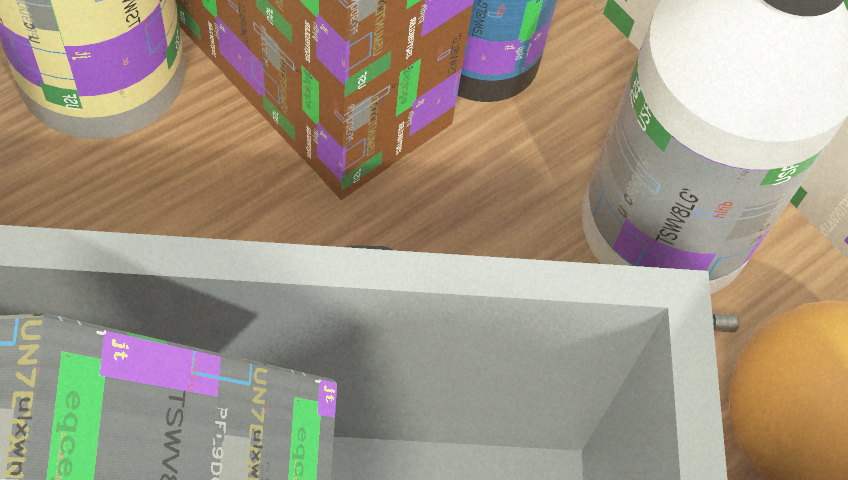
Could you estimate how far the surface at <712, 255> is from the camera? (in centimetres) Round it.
42
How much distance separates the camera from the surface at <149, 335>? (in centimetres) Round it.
34
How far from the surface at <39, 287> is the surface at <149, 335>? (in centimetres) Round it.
4
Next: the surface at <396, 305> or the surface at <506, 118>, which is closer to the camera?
surface at <396, 305>
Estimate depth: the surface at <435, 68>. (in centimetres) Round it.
43
